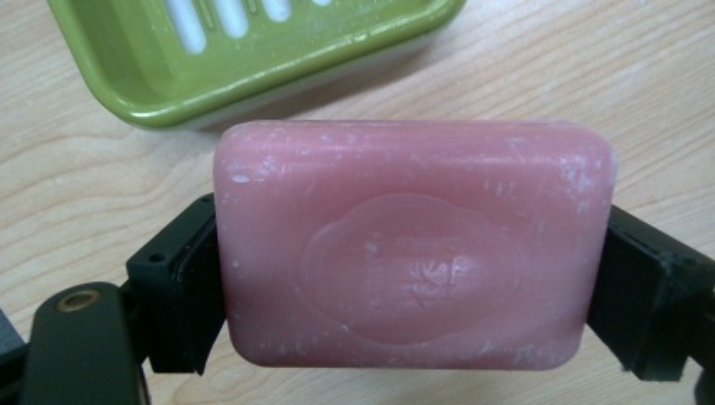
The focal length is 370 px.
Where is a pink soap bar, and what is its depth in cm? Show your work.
Location: (413, 232)
Edge pixels: (220, 242), (601, 246)
Size in pixels = √((601 - 220)² + (246 - 242)²) = 381 px
Physical size ≈ 7.3 cm
Depth = focal length · physical size / size in pixels = 370 · 7.3 / 381 = 7.1 cm
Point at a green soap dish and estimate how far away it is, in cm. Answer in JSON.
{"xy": [179, 59], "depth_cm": 13.4}
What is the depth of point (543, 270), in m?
0.069
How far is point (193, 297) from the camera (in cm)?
6.9
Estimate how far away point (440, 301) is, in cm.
7.1
